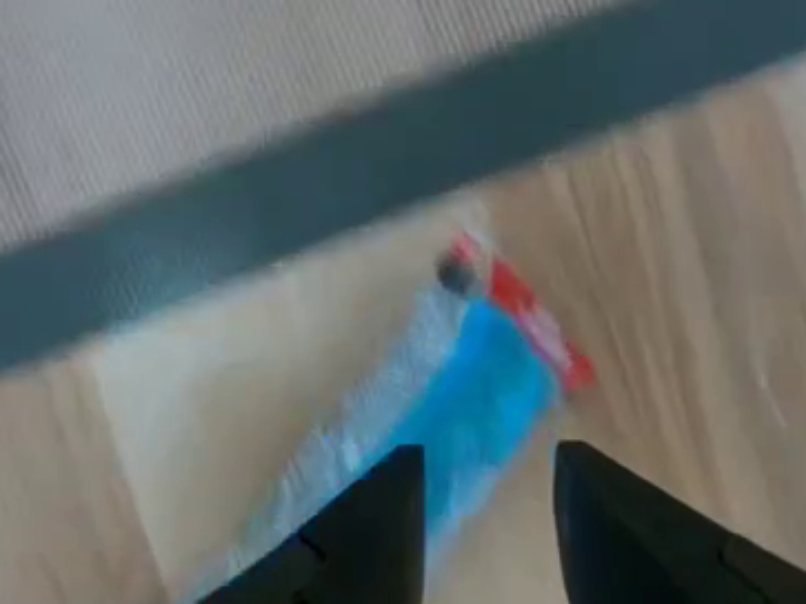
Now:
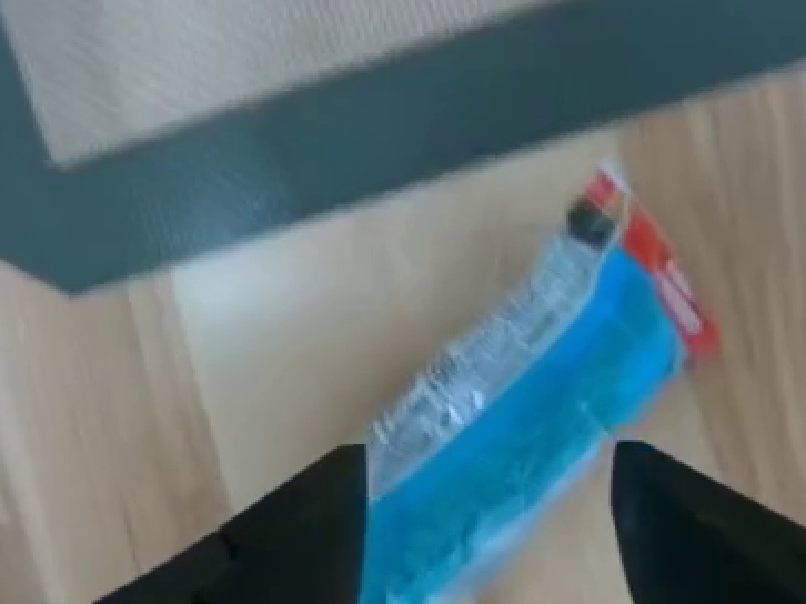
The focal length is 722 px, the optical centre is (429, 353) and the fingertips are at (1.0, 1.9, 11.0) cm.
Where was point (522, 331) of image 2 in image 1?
[404, 378]
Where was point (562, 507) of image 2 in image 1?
[462, 538]
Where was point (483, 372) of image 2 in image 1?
[373, 420]
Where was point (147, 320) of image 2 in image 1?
[67, 397]
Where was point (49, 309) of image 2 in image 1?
out of view
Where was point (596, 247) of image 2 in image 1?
[459, 301]
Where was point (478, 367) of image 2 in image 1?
[368, 415]
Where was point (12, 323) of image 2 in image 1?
out of view
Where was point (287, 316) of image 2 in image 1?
[197, 385]
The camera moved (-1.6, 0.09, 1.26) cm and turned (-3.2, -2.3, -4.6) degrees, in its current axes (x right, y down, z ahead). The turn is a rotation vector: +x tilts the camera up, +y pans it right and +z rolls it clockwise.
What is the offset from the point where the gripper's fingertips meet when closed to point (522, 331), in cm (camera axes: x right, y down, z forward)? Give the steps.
In image 1: (404, 378)
Lens distortion: small
Corrected for the turn = (404, 378) rotated by (3.2, 2.3, 4.6) degrees = (433, 337)
Disparity in x = 433 - 522 = -89 px
Pixels from centre = 433 - 429 = 4 px
Depth = (focal length * move right - pixels from centre * move ahead) / disparity = (722 * (-1.6) - 4 * 1.26) / (-89) = (-1155.2 - 5.04) / (-89) = -1160.24 / (-89) = 13.0 cm
Right of the camera = (x - centre x) * depth / focal length = (522 - 429) * 13.0 / 722 = 1.7 cm
Down from the camera = (y - centre y) * depth / focal length = (331 - 353) * 13.0 / 722 = -0.4 cm
From the fingertips = (right, down, depth) - fingertips = (1.7, -0.4, 13.0) - (1.0, 1.9, 11.0) = (0.7, -2.3, 2.0) cm
Between the fingers? no
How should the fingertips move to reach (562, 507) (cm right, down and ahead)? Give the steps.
In image 1: (462, 538)
Lens distortion: small
Corrected for the turn = (462, 538) rotated by (3.2, 2.3, 4.6) degrees = (477, 499)
Disparity in x = 477 - 562 = -85 px
Pixels from centre = 477 - 429 = 48 px
Depth = (focal length * move right - pixels from centre * move ahead) / disparity = (722 * (-1.6) - 48 * 1.26) / (-85) = (-1155.2 - 60.48) / (-85) = -1215.68 / (-85) = 14.3 cm
Right of the camera = (x - centre x) * depth / focal length = (562 - 429) * 14.3 / 722 = 2.6 cm
Down from the camera = (y - centre y) * depth / focal length = (507 - 353) * 14.3 / 722 = 3.1 cm
From the fingertips = (right, down, depth) - fingertips = (2.6, 3.1, 14.3) - (1.0, 1.9, 11.0) = (1.6, 1.2, 3.3) cm
Between the fingers? no
